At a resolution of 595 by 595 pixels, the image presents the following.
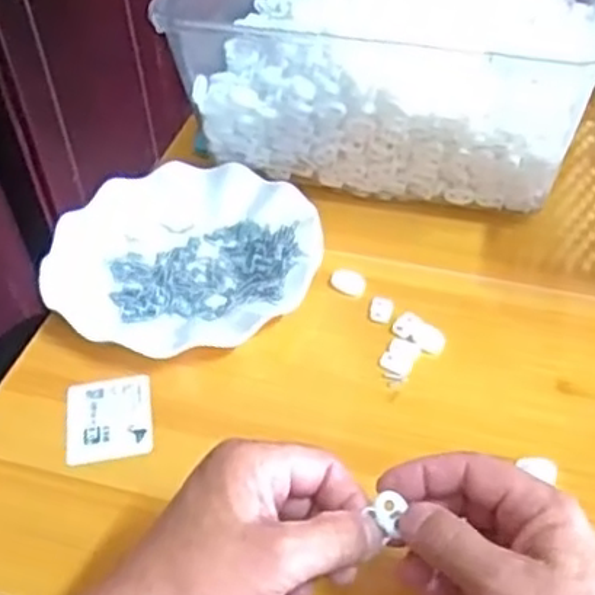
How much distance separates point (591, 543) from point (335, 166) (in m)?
0.351

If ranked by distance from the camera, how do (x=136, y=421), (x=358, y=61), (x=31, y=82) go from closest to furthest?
(x=136, y=421)
(x=358, y=61)
(x=31, y=82)

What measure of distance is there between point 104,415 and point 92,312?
0.247ft

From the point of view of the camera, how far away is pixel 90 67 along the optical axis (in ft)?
3.412

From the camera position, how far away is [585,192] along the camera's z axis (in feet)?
2.068

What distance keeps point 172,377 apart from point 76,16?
62.3 cm

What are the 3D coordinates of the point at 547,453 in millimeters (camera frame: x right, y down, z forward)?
(144, 89, 468)

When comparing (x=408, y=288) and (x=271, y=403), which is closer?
(x=271, y=403)

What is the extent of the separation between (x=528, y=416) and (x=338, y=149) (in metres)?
0.237

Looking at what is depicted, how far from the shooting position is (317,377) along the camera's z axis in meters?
0.519

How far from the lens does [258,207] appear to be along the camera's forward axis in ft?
2.028

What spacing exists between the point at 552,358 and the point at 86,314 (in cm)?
30.0

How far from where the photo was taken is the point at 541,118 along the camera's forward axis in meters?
0.581

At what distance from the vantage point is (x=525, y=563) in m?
0.329

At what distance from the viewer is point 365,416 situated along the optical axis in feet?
1.617

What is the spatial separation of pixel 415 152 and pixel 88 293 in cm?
24.5

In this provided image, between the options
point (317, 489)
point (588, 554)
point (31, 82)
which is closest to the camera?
point (588, 554)

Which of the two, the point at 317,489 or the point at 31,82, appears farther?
the point at 31,82

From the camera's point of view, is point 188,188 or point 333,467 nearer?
point 333,467

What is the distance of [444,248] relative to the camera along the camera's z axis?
1.964 feet

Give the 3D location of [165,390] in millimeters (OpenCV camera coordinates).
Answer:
(-82, 58, 515)

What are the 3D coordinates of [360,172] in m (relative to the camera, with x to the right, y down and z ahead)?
(0.046, -0.091, 0.612)

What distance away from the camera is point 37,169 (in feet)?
3.146
